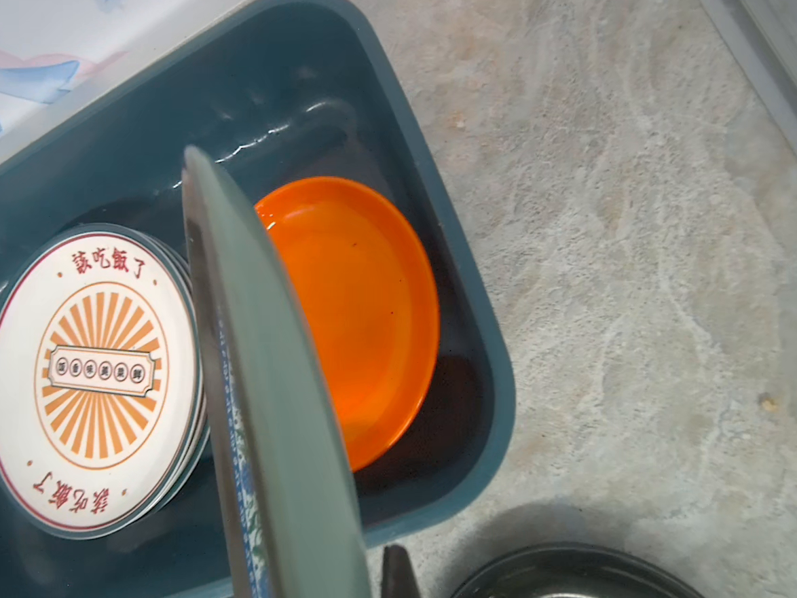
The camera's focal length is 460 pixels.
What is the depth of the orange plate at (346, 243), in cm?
22.6
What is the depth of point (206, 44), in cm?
24.1
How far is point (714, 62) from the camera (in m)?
0.235
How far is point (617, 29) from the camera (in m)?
0.250
